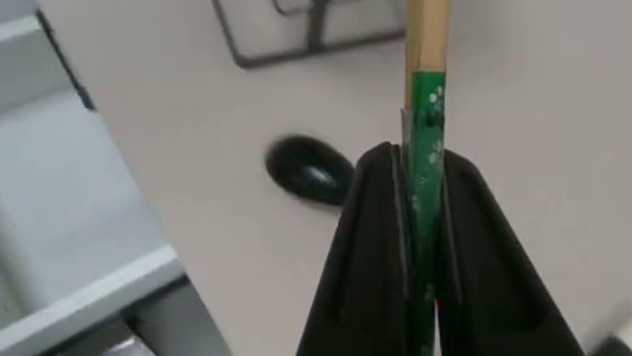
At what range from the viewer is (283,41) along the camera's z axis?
348mm

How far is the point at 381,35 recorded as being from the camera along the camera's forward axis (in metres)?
0.371

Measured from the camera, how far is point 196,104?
0.324 metres

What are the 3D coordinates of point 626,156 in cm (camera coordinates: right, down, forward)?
(24.3, -1.7, 39.4)

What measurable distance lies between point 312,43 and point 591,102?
0.228m

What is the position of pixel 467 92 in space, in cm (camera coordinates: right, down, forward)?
(10.9, -6.1, 37.5)

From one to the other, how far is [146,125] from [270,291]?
0.379 ft

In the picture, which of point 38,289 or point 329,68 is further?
point 38,289

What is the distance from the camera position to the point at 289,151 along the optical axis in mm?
309

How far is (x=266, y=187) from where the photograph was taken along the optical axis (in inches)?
12.50

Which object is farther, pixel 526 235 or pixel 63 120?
pixel 63 120

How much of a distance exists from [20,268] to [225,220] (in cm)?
50.7

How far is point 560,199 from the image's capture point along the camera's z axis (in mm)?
365

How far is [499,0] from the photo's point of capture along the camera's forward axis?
0.415 m

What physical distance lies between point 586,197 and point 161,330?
86.0cm

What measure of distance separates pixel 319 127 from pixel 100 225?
46.6 cm

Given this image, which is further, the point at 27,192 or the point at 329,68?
the point at 27,192

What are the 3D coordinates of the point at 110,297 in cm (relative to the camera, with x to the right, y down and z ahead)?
(-21.7, 12.9, 60.3)

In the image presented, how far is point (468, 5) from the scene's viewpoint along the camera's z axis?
40.5cm

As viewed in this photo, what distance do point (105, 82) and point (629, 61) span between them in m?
0.403

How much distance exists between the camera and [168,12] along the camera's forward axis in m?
0.339
